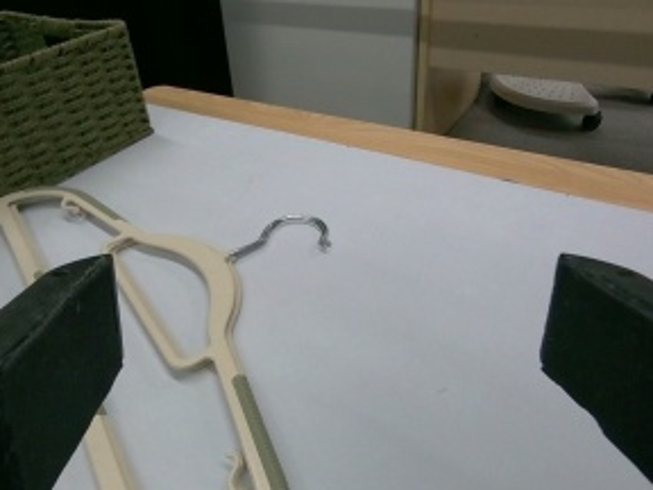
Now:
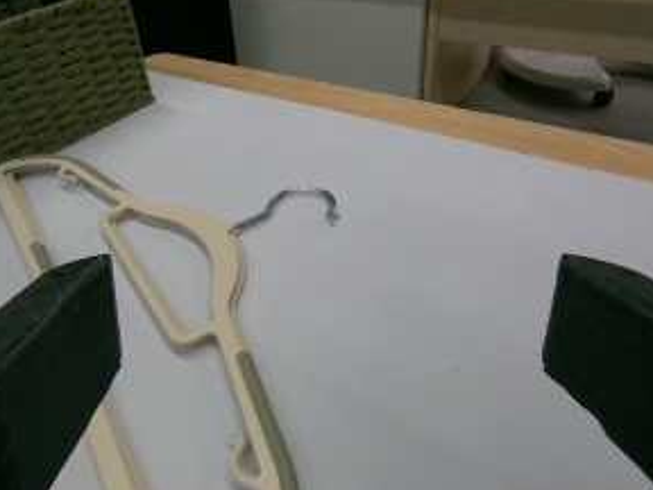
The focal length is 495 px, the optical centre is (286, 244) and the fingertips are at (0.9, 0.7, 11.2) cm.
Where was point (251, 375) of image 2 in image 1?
[247, 397]
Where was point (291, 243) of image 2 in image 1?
[285, 270]
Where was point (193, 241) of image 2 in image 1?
[191, 269]
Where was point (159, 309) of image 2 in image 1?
[158, 335]
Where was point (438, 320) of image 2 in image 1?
[429, 342]
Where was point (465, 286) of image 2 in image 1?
[455, 309]
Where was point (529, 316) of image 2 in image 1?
[520, 332]
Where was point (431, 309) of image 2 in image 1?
[422, 331]
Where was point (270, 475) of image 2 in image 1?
out of view
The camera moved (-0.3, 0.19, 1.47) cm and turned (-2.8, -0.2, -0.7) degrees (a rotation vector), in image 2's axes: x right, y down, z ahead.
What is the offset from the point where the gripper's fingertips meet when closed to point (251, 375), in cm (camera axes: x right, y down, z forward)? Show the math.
Match in image 1: (247, 397)
Lens distortion: small
Without the rotation = (247, 397) rotated by (2.8, 0.2, 0.7) degrees = (248, 370)
Disparity in y = 370 − 375 = -5 px, too small to triangulate
Estimated depth ≈ 24.9 cm
Right of the camera = (x − centre x) × depth / focal length = (251 − 286) × 24.9 / 495 = -1.8 cm
Down from the camera = (y − centre y) × depth / focal length = (375 − 244) × 24.9 / 495 = 6.6 cm
From the fingertips = (right, down, depth) − fingertips = (-1.8, 6.6, 24.9) − (0.9, 0.7, 11.2) = (-2.7, 5.9, 13.7) cm
Between the fingers? no
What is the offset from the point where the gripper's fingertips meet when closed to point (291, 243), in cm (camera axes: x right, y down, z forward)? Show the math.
Match in image 1: (285, 270)
Lens distortion: small
Without the rotation = (285, 270) rotated by (2.8, 0.2, 0.7) degrees = (287, 246)
Disparity in x = 287 − 291 = -4 px, too small to triangulate
Estimated depth ≈ 33.7 cm
Right of the camera = (x − centre x) × depth / focal length = (291 − 286) × 33.7 / 495 = 0.3 cm
Down from the camera = (y − centre y) × depth / focal length = (243 − 244) × 33.7 / 495 = -0.1 cm
From the fingertips = (right, down, depth) − fingertips = (0.3, -0.1, 33.7) − (0.9, 0.7, 11.2) = (-0.6, -0.8, 22.5) cm
Between the fingers? no
